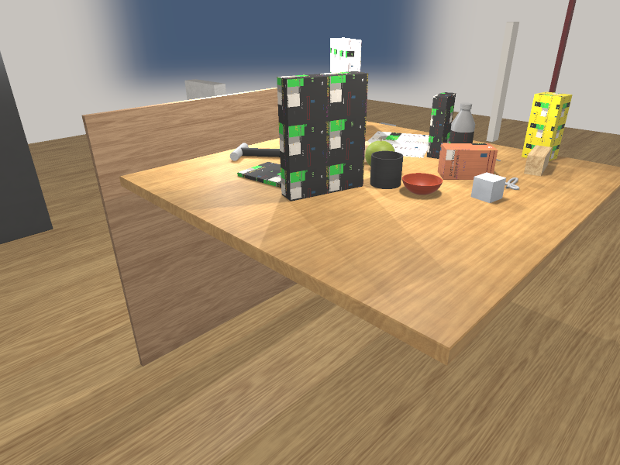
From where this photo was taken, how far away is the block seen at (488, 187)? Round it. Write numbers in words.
Thirty-nine inches

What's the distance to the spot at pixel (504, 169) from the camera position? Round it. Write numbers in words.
Forty-eight inches

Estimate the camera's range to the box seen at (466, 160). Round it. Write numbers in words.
Forty-four inches

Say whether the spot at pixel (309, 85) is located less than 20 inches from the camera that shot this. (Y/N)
N

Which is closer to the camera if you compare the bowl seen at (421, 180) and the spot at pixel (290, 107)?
The spot at pixel (290, 107)

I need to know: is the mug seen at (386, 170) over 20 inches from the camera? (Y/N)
Y

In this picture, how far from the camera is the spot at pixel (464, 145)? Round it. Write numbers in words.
Forty-five inches

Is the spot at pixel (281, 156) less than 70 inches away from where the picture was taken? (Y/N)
Y

